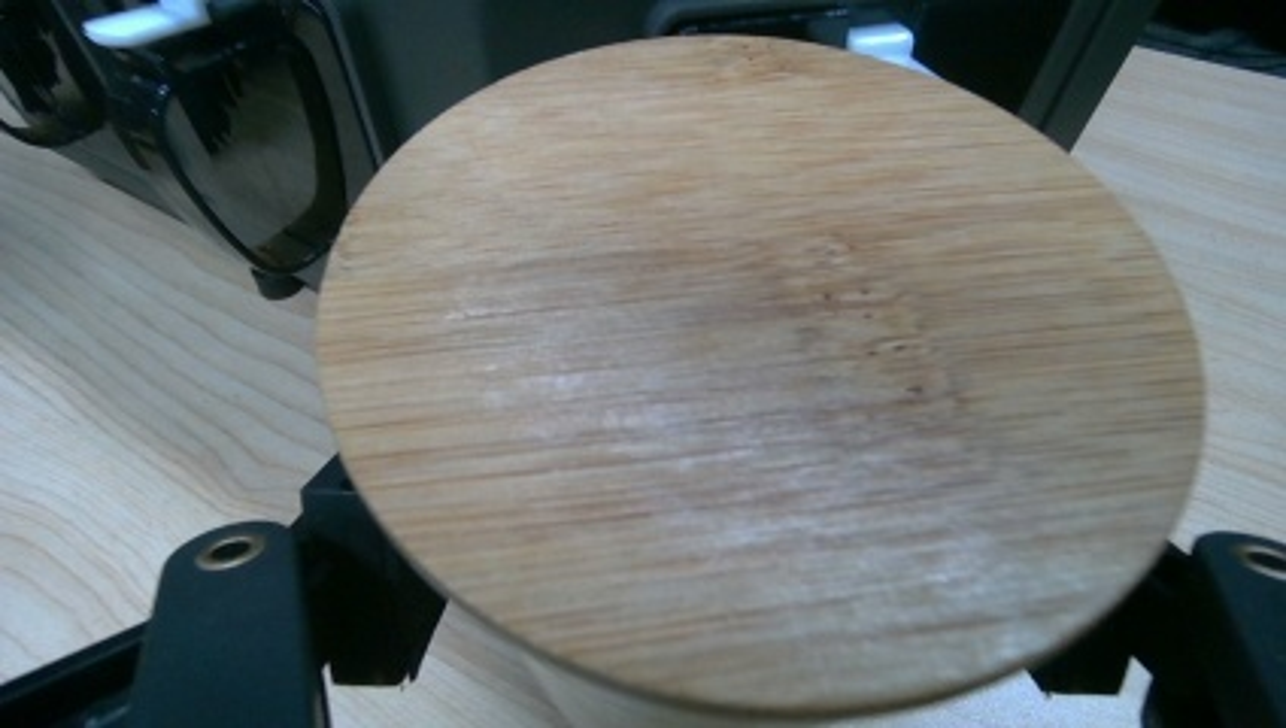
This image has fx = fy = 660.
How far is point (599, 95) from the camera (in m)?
0.089
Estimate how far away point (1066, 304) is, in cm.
7.0
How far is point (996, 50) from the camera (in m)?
0.134
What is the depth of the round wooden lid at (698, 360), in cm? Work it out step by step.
Real size ≈ 8.8 cm
Edge pixels: (329, 268), (1189, 483)
Size in pixels = sqrt((1189 - 329)^2 + (483 - 268)^2) = 886 px
Distance = focal length * real size / size in pixels = 660 * 8.8 / 886 = 6.6 cm
